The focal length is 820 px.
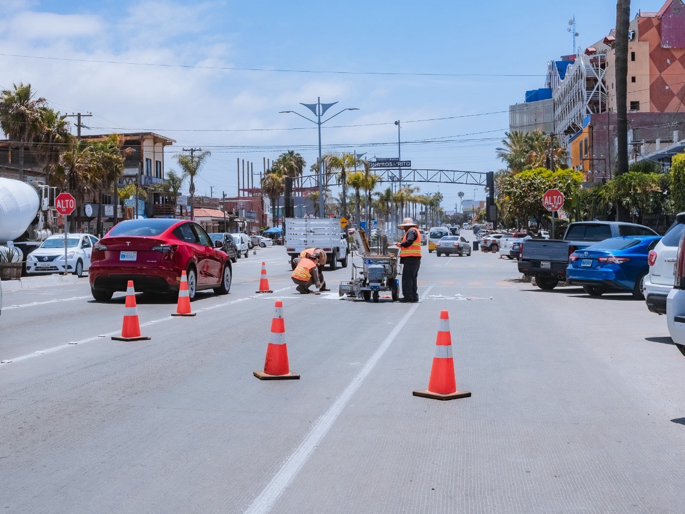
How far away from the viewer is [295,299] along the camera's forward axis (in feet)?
60.9

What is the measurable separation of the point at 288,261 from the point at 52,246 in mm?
15730

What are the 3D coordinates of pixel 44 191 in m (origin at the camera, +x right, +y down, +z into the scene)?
(-12.45, -2.72, 34.35)

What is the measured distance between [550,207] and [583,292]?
7192 millimetres

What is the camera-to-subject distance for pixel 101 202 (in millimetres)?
66790

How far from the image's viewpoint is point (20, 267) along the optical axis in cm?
2462

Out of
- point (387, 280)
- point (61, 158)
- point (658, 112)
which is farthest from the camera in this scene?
point (658, 112)

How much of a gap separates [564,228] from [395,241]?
2911 cm

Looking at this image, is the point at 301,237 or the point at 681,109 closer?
the point at 301,237

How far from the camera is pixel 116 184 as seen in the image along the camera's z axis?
213 feet

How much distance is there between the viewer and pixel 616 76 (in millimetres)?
27530

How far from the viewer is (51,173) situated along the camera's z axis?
4812 cm

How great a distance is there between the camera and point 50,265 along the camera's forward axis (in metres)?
29.7

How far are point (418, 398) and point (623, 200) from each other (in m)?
31.8

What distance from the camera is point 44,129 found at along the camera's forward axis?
45.5 metres

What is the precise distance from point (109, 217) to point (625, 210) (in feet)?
157

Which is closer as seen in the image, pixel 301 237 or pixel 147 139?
pixel 301 237

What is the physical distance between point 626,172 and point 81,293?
2050cm

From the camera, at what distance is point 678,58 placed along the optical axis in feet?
258

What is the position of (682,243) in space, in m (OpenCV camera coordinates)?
(2.81, -0.11, 6.69)

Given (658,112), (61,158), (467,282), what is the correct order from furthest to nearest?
(658,112) → (61,158) → (467,282)

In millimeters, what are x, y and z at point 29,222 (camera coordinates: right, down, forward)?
(-12075, -1326, 31715)

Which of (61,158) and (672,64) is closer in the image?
(61,158)
